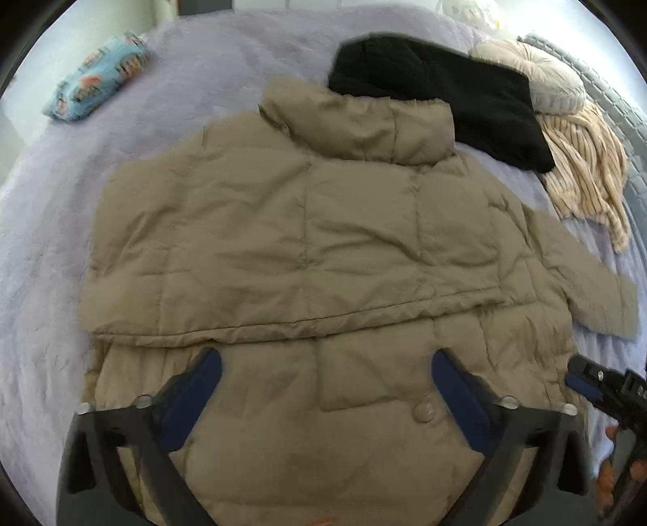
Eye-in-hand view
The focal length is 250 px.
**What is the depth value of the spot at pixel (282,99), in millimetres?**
223 mm

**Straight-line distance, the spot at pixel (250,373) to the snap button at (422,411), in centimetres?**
12.3 cm

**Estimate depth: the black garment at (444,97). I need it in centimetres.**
31.7 cm

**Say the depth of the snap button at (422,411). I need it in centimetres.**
15.2 cm

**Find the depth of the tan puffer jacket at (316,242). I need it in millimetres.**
178 mm

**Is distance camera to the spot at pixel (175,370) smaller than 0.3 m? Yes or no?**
Yes

